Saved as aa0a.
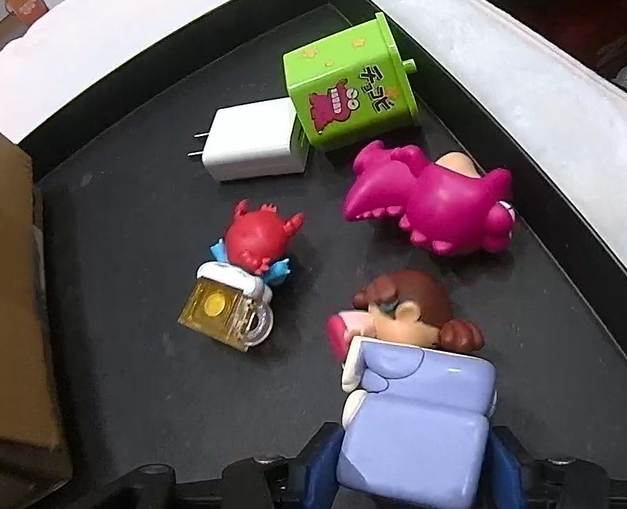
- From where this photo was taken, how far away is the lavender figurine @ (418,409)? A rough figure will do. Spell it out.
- twelve centimetres
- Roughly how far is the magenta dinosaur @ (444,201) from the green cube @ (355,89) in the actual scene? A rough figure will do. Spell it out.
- seven centimetres
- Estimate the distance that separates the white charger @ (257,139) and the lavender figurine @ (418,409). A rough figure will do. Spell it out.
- sixteen centimetres
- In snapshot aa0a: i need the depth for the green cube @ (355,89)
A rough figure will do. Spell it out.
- twenty-one centimetres
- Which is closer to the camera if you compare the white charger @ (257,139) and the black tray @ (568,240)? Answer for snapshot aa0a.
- the black tray
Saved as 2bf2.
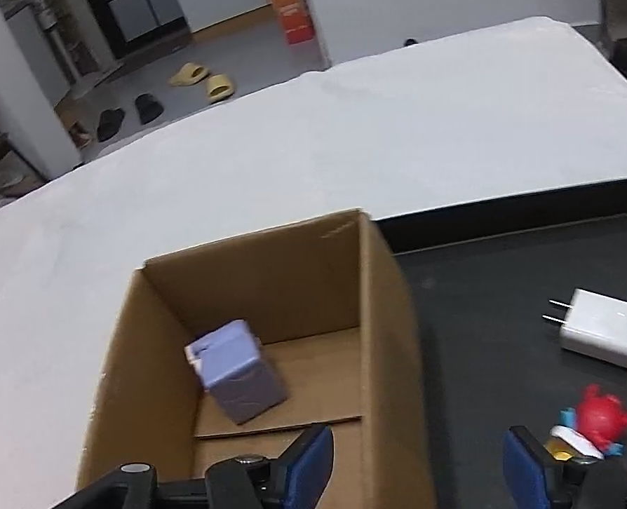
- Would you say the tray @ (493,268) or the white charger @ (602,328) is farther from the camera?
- the tray
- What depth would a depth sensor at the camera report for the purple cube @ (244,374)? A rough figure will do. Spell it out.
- thirty centimetres
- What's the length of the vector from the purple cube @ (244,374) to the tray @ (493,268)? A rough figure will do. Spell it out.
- eighteen centimetres
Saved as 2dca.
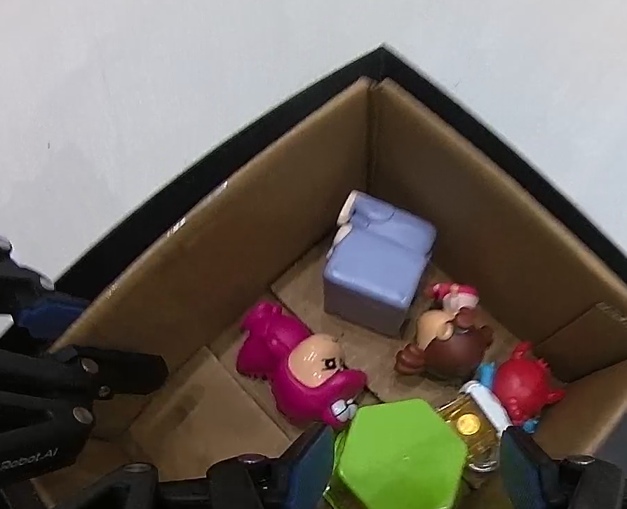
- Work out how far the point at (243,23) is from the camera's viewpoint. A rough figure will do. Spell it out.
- forty centimetres
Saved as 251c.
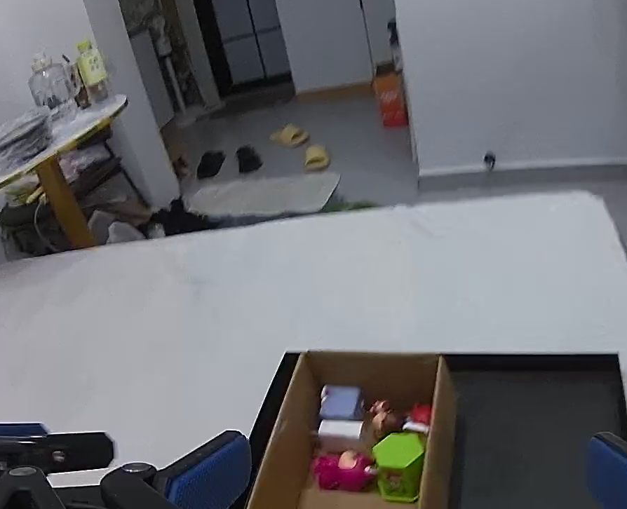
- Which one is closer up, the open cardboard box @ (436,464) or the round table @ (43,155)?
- the open cardboard box
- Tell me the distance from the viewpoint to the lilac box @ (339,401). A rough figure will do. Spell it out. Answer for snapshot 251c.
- fifty-five centimetres
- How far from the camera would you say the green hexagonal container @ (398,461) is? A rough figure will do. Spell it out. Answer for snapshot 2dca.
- nineteen centimetres
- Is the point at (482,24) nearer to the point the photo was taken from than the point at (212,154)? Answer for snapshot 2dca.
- no
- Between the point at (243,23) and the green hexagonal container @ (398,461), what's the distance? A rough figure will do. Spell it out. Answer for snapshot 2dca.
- thirty-six centimetres
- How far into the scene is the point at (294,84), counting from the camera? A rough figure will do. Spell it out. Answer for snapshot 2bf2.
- seventy-one centimetres
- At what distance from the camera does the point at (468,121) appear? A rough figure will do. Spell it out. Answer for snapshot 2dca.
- thirty centimetres
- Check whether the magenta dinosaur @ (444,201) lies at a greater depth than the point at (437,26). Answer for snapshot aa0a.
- no
